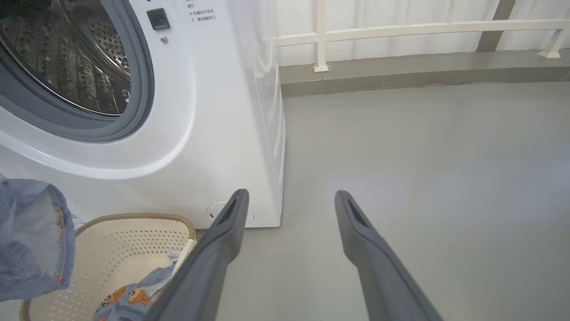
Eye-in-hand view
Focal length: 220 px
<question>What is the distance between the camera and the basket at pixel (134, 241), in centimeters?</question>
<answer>49.5 cm</answer>
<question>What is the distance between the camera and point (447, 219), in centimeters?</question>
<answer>50.5 cm</answer>
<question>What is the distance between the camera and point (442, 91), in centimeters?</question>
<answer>96.8 cm</answer>
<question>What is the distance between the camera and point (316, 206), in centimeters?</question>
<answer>57.7 cm</answer>
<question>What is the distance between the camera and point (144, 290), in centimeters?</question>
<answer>38.8 cm</answer>
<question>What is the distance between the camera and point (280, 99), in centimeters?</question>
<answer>67.3 cm</answer>
